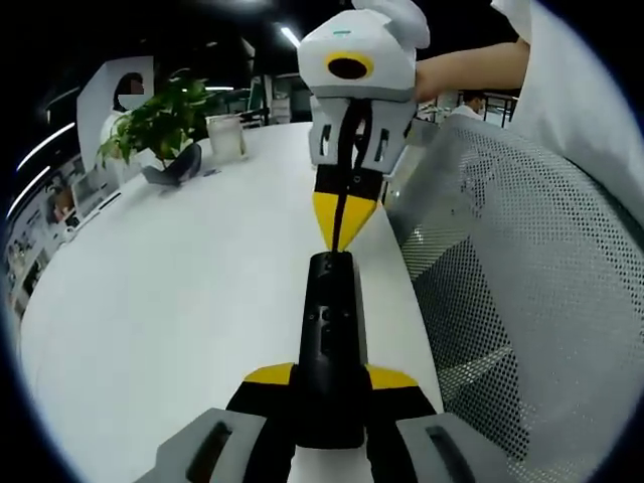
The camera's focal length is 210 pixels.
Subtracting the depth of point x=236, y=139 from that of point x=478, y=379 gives -324 mm.
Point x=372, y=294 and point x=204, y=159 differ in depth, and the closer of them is point x=372, y=294.
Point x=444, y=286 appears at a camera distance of 204 mm.
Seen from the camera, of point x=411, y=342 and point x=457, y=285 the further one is point x=457, y=285.
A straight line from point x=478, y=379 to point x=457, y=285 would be 97 mm long.
